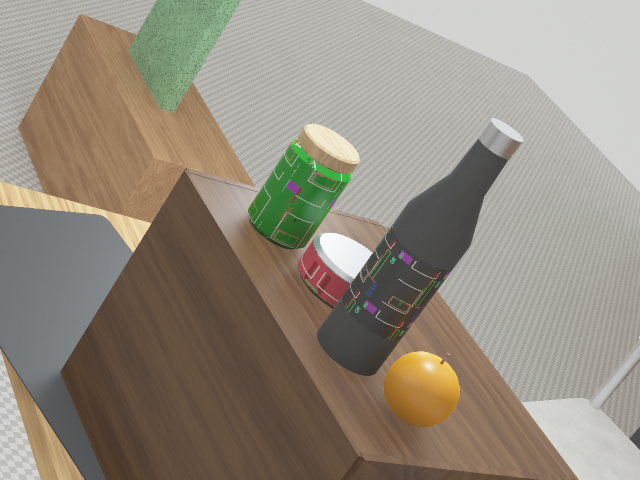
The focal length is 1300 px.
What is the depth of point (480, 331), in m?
4.038
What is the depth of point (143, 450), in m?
1.161
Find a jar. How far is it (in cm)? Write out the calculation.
Position in the image: (303, 187)
Opposite edges: (268, 240), (338, 134)
Span in pixels = √((338 − 268)² + (240 − 134)²) = 127 px
Actual span ≈ 11.5 cm
Distance = focal length × actual span ÷ span in pixels = 1300 × 11.5 ÷ 127 = 117.7 cm
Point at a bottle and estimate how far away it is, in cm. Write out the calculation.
Position in the image: (414, 257)
Opposite edges: (338, 362), (509, 127)
Span in pixels = √((509 − 338)² + (362 − 127)²) = 291 px
Actual span ≈ 23.4 cm
Distance = focal length × actual span ÷ span in pixels = 1300 × 23.4 ÷ 291 = 104.5 cm
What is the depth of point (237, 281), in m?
1.106
